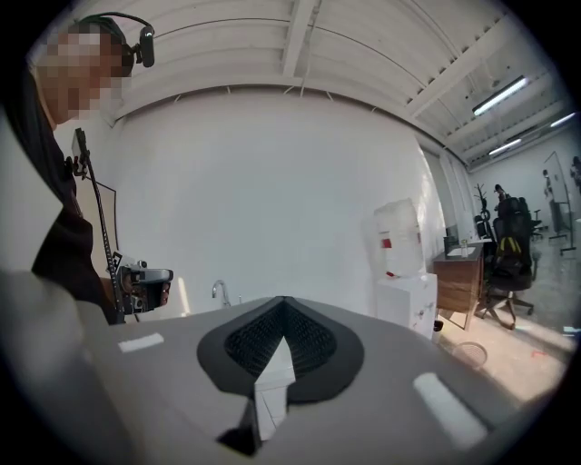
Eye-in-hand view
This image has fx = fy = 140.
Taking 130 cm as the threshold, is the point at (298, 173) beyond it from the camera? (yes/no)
no
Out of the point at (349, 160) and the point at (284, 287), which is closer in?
the point at (284, 287)
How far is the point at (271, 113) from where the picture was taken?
102.3 cm
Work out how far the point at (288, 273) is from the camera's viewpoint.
86.5 cm
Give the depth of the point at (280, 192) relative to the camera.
93.3 cm
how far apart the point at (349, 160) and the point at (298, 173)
53.9 cm
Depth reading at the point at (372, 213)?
105.2 cm
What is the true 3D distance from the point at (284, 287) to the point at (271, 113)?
147.5 cm
